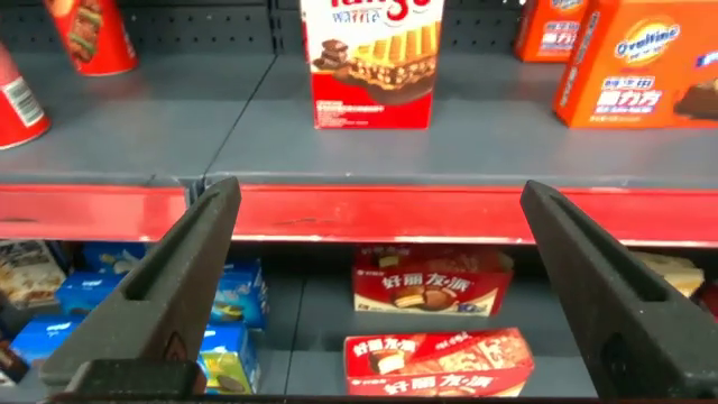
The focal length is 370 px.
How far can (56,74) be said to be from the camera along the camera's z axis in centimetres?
42.5

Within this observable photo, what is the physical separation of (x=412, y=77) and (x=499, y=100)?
0.121 m

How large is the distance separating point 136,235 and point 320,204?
0.460ft

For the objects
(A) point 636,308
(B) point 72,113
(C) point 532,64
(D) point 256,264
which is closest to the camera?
(A) point 636,308

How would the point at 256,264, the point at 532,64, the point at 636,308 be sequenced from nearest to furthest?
the point at 636,308
the point at 532,64
the point at 256,264

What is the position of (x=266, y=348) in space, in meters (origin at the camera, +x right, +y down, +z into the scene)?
(-0.149, 0.240, 0.596)

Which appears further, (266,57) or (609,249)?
(266,57)

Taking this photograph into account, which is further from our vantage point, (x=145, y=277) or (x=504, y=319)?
(x=504, y=319)

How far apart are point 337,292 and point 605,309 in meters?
0.623

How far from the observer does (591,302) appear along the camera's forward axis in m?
0.086

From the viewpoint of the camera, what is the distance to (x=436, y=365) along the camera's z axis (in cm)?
46.1

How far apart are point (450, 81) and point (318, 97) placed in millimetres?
174

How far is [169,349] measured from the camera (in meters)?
0.074

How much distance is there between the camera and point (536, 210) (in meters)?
0.114

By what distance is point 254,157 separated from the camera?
27.9cm

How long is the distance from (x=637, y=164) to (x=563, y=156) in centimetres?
4.9

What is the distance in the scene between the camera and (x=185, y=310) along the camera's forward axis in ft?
0.267

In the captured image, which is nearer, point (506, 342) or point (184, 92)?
point (184, 92)

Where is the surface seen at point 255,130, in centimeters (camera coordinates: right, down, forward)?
(-8.8, -5.9, 31.5)

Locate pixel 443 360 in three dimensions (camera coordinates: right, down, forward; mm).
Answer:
(107, 203, 466)

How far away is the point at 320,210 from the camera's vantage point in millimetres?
257

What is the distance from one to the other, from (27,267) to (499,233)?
29.83 inches

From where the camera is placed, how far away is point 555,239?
0.102 metres
